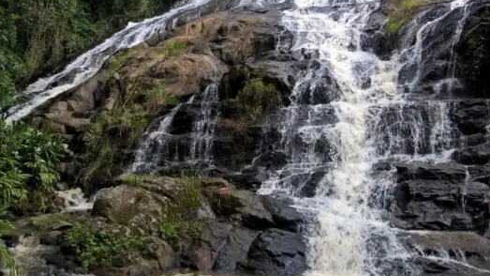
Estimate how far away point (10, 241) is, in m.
9.39
